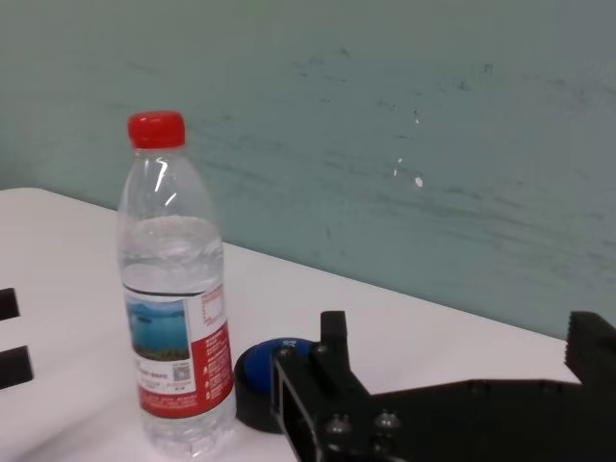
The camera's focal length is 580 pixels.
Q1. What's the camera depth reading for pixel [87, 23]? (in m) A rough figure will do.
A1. 0.78 metres

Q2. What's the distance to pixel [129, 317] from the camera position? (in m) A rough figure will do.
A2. 0.37 metres

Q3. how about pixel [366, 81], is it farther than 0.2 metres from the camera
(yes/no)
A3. yes

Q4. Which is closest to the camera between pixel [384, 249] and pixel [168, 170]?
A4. pixel [168, 170]

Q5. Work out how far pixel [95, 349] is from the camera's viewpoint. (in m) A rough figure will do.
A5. 0.52 metres

